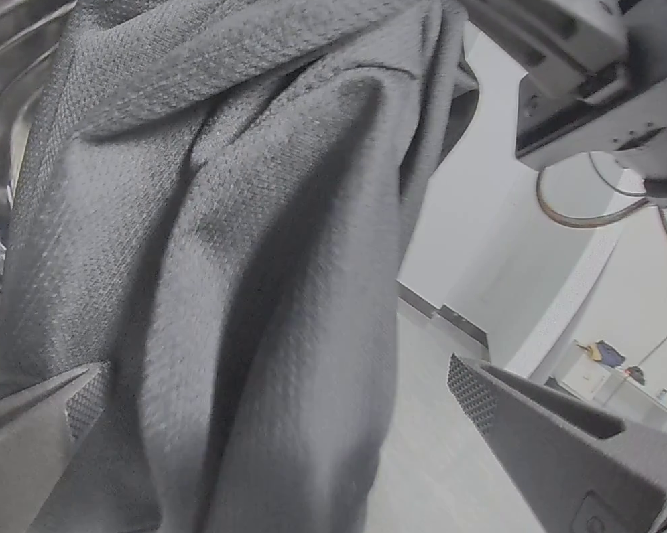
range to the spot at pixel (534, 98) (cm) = 14.1
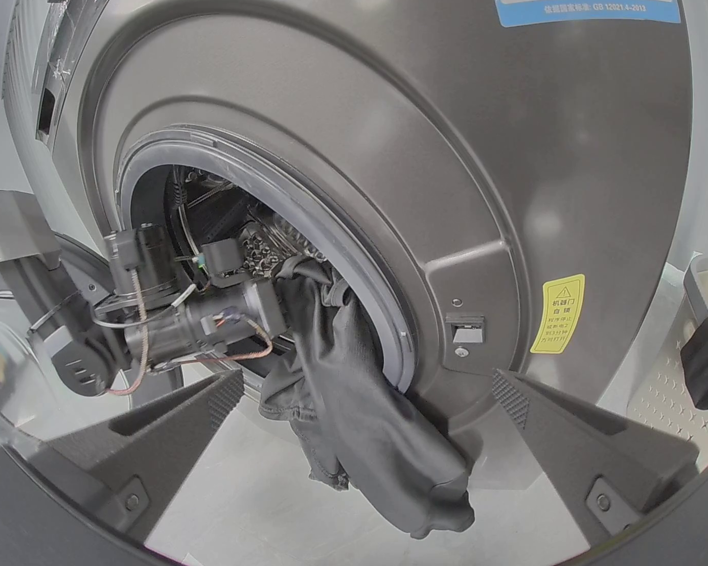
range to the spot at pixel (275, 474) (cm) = 51.7
